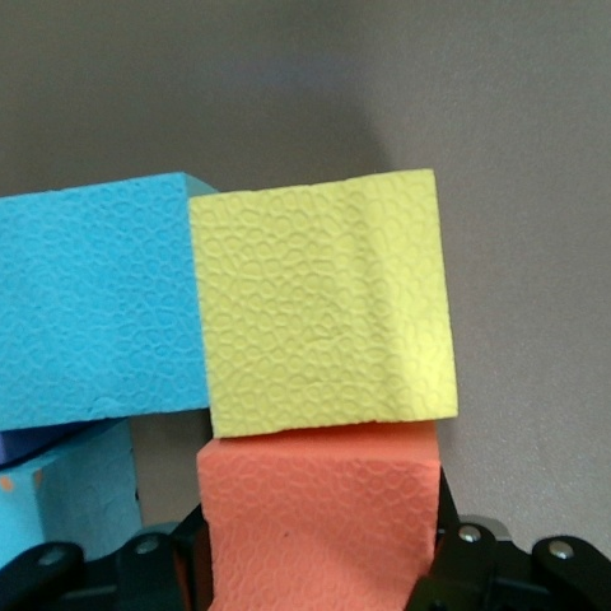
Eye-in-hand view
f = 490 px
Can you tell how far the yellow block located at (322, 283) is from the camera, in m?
About 0.117 m.
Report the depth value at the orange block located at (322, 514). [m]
It's about 0.115 m away.
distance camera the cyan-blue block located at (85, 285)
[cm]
Somewhere near 11.9 cm.
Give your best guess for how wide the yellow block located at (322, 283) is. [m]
About 0.058 m, judging by the image.
